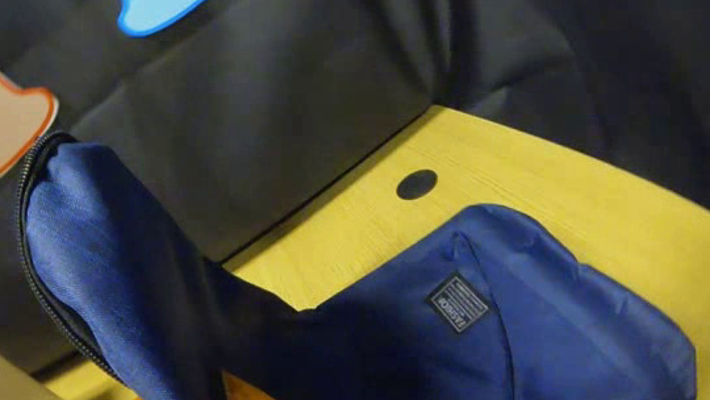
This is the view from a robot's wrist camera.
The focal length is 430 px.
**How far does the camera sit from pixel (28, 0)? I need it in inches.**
11.5 inches

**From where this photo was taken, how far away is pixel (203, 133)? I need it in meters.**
0.476 meters

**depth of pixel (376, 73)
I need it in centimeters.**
57.7 centimeters

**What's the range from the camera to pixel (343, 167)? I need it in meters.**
0.622 meters

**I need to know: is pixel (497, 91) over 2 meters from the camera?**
No

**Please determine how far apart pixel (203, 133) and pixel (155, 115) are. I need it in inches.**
2.5 inches

